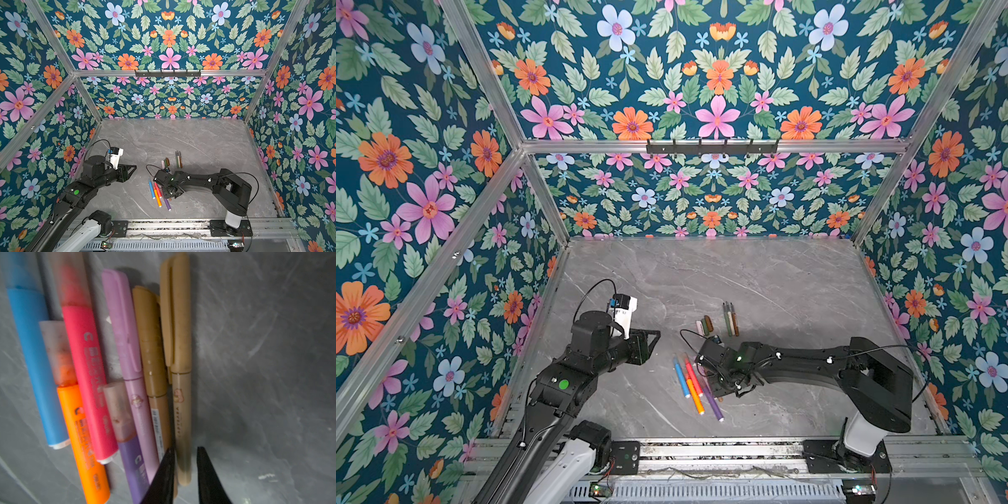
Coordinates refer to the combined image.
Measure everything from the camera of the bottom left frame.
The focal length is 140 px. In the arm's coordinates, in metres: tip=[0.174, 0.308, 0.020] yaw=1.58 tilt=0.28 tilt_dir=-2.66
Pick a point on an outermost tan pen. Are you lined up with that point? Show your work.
Outermost tan pen: at (181, 409)
Going straight down, the gripper lands at: (182, 453)
Error right in the image ≈ -0.001 m
Error up in the image ≈ 0.031 m
Image right, in the arm's axes = (cos(yaw), sin(yaw)) = (cos(1.58), sin(1.58)) = (-0.009, 1.000)
Image up, in the arm's axes = (-sin(yaw), cos(yaw)) = (-1.000, -0.009)
Move = error right · image right + error up · image up = -0.001 · (-0.009, 1.000) + 0.031 · (-1.000, -0.009) = (-0.031, -0.001) m
Target = tip + move = (0.174, 0.308) + (-0.031, -0.001) = (0.143, 0.307) m
Distance to move = √((-0.031)² + (-0.001)²) = 0.031 m
Lined up (within 0.02 m)? 0.031 ≥ 0.02, so no
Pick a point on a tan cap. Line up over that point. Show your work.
Tan cap: at (176, 317)
Going straight down, the gripper lands at: (182, 453)
Error right in the image ≈ -0.003 m
Error up in the image ≈ 0.080 m
Image right, in the arm's axes = (cos(yaw), sin(yaw)) = (cos(1.58), sin(1.58)) = (-0.009, 1.000)
Image up, in the arm's axes = (-sin(yaw), cos(yaw)) = (-1.000, -0.009)
Move = error right · image right + error up · image up = -0.003 · (-0.009, 1.000) + 0.080 · (-1.000, -0.009) = (-0.080, -0.004) m
Target = tip + move = (0.174, 0.308) + (-0.080, -0.004) = (0.094, 0.304) m
Distance to move = √((-0.080)² + (-0.004)²) = 0.080 m
Lined up before moving (within 0.02 m)? 0.080 ≥ 0.02, so no
